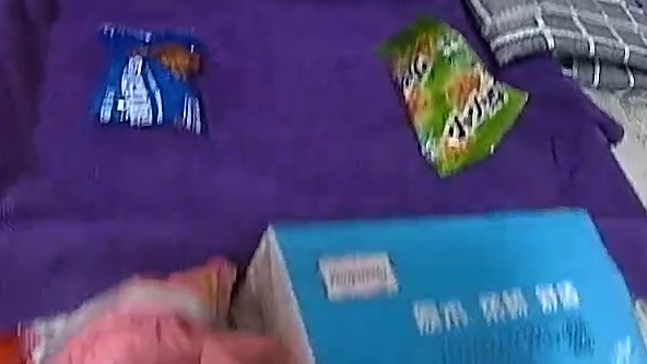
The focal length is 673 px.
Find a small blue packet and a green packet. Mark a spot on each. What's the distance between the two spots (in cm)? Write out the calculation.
Small blue packet: pixel (149, 79), depth ≈ 30.5 cm
Green packet: pixel (449, 95), depth ≈ 32.9 cm
Offset in the image plane ≈ 15.1 cm
Depth offset = 32.9 - 30.5 = 2.4 cm
Total distance = √(offset in the image plane² + depth offset²) = √(15.1² + 2.4²) = 15.3 cm
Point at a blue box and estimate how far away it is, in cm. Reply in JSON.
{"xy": [460, 326], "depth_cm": 21.5}
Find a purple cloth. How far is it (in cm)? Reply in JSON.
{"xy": [241, 8], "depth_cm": 38.0}
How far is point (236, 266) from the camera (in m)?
0.25
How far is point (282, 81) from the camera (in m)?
0.35
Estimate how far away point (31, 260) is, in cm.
22.4
